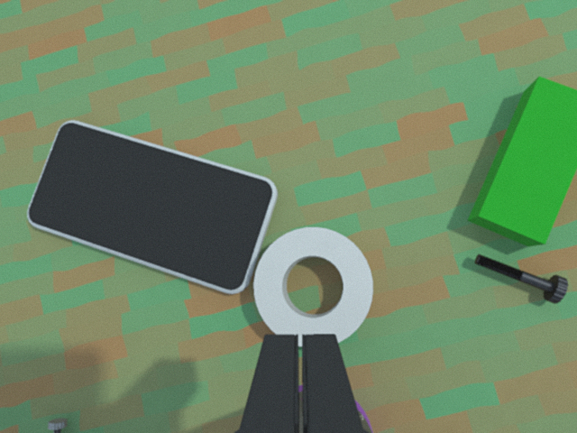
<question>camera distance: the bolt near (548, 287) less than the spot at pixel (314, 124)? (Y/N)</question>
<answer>Y</answer>
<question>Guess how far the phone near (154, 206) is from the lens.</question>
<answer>Around 256 mm.</answer>
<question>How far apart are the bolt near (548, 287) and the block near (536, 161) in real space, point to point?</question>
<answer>About 64 mm, straight-line.</answer>
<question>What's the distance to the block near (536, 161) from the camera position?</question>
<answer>Its depth is about 223 mm.</answer>
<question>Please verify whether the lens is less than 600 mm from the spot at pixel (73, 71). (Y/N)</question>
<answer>Y</answer>
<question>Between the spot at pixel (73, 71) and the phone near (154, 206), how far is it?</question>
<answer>Best guess: 109 mm.</answer>
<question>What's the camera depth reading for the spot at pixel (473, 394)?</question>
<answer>It's about 231 mm away.</answer>
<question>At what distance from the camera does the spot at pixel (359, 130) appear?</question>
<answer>I'd estimate 256 mm.</answer>
